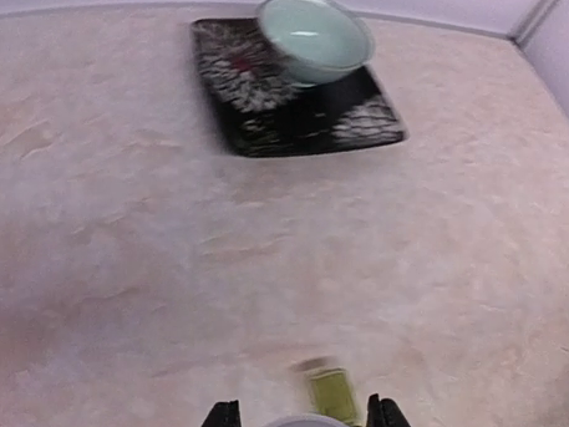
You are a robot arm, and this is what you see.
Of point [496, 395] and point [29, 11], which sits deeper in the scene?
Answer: Point [29, 11]
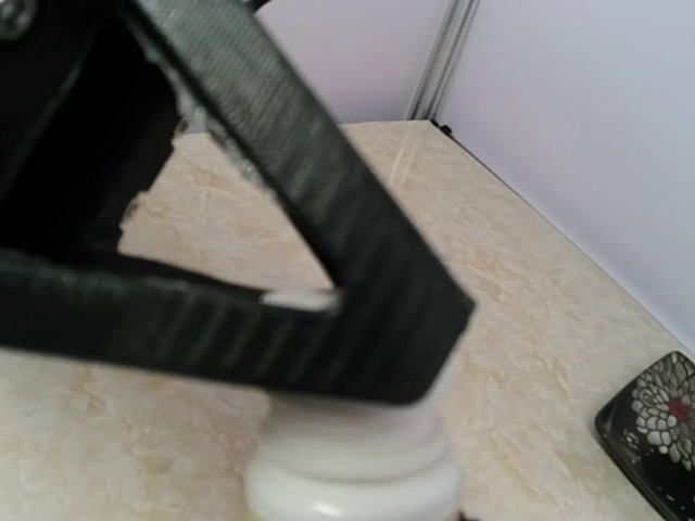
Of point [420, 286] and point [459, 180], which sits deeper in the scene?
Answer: Point [459, 180]
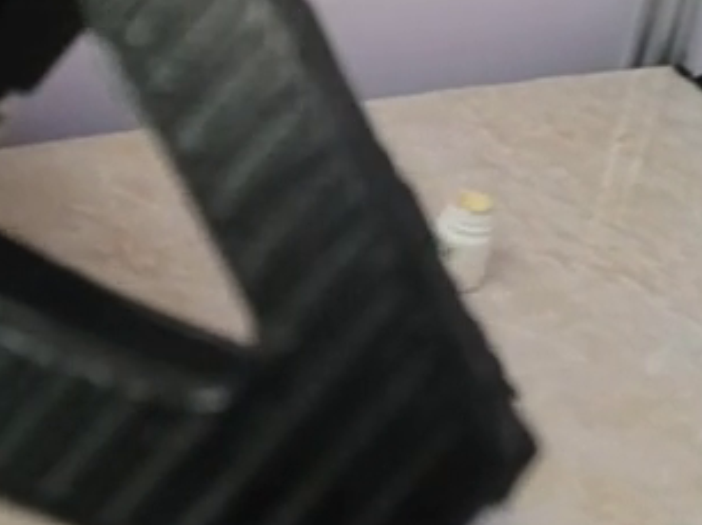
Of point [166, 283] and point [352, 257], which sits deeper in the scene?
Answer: Point [166, 283]
